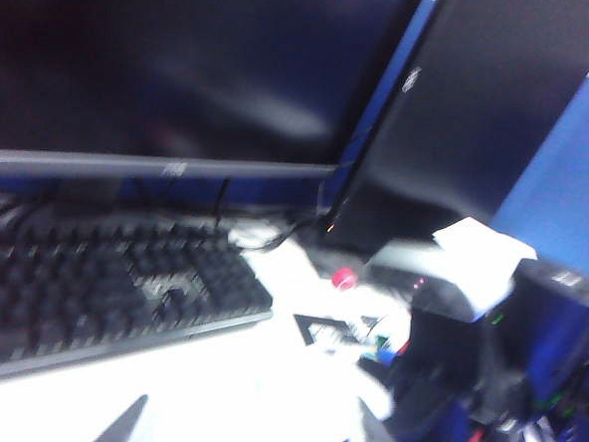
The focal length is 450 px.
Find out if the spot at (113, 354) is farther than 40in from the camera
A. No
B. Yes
A.
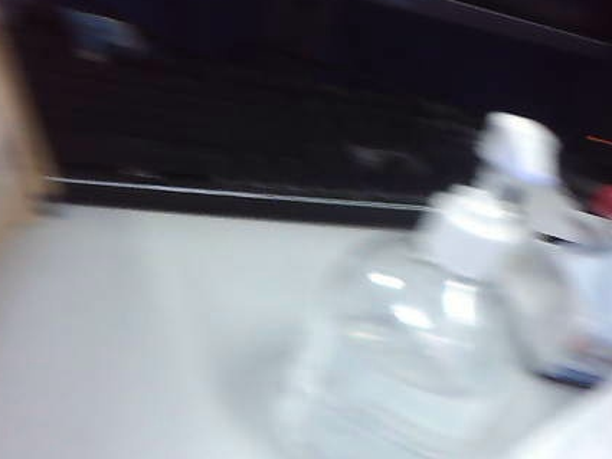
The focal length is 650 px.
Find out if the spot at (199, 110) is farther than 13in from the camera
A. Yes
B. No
A.
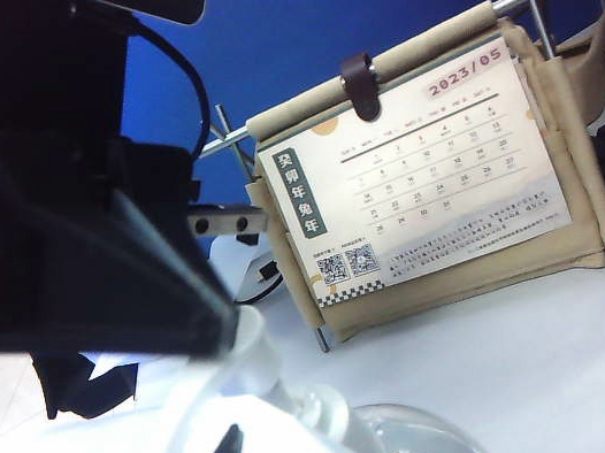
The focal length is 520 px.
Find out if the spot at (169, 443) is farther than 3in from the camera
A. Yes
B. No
A.
